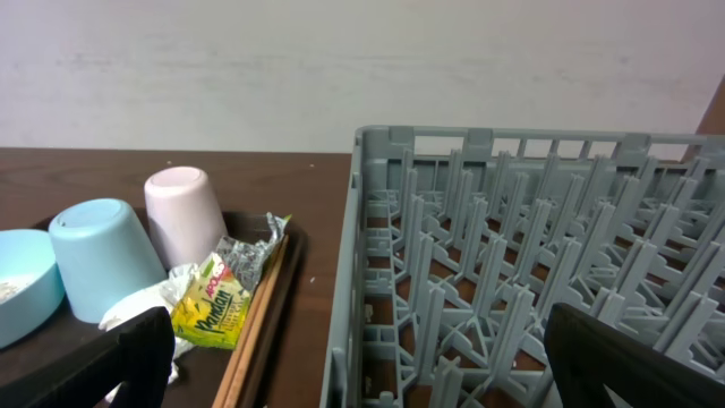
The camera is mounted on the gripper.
Q1. So how far away from us is the bowl near column 31, row 283 in this picture?
A1. 274mm

Q2. Would moving the gripper 90mm in its pointing direction leave it still before the light-blue cup near column 109, row 264? (yes/no)
A2. yes

Q3. How far must the end effector move forward until its tips are level with the white cup near column 187, row 228?
A3. 223mm

